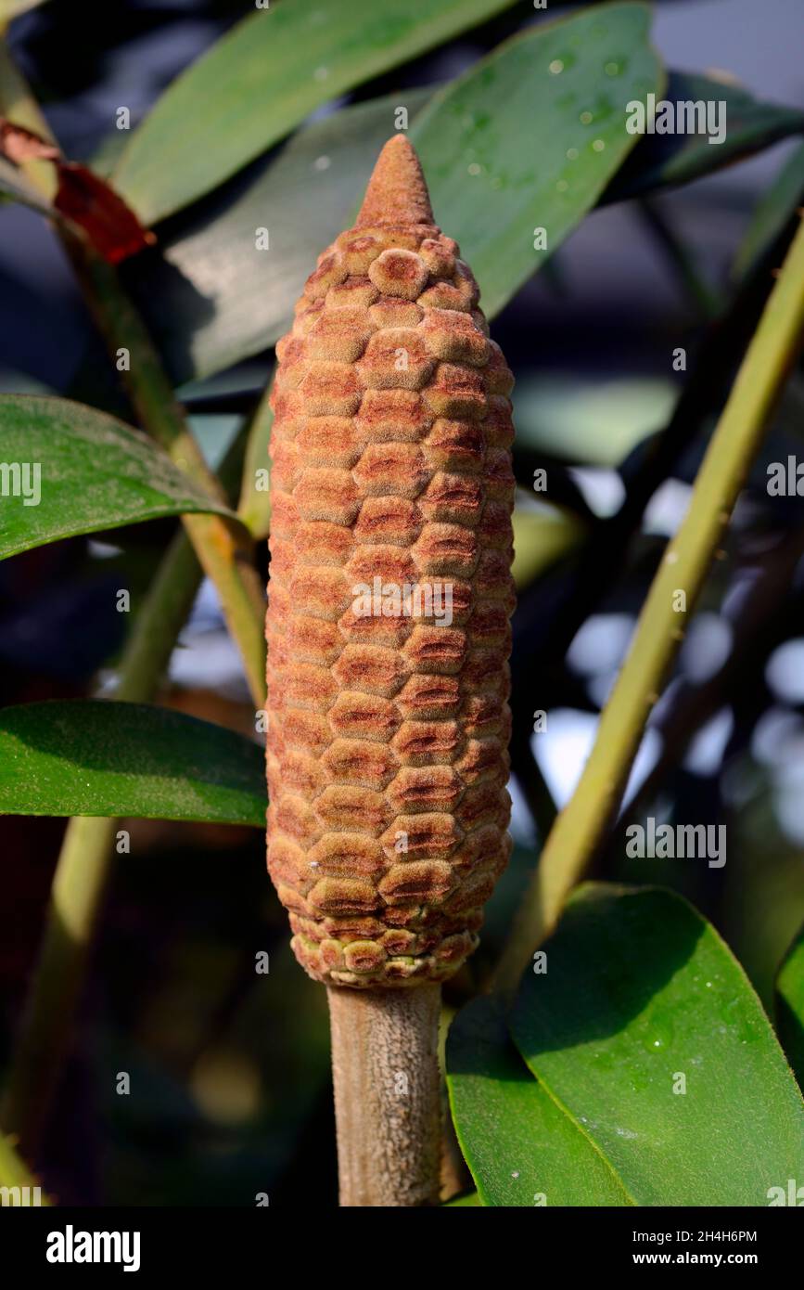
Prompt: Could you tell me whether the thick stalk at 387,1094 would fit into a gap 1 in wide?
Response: yes

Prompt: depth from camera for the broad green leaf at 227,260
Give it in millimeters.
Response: 338 mm

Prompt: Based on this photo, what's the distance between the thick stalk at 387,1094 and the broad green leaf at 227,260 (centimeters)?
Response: 14.8 cm

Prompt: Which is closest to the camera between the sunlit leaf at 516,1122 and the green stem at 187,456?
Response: the sunlit leaf

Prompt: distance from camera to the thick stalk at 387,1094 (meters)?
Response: 0.265 m

